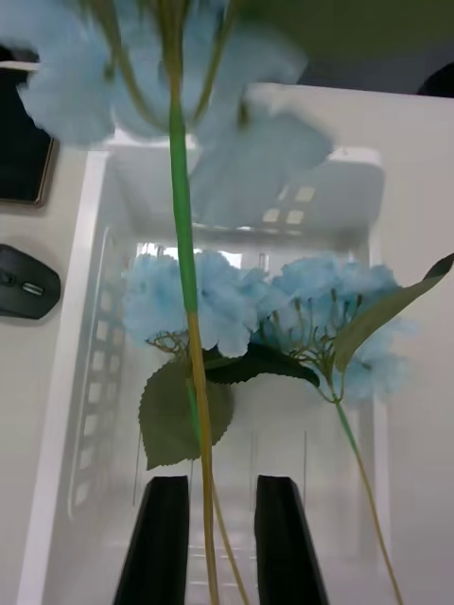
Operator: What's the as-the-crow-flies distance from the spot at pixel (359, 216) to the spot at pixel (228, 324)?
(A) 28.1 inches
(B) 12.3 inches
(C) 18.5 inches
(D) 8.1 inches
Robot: D
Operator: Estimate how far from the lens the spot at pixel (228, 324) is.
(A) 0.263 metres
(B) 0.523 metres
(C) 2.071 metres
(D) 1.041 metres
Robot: A
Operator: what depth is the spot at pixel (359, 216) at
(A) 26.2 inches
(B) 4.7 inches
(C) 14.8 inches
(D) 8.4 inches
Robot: C
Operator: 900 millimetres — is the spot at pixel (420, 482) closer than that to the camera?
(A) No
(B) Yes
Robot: B
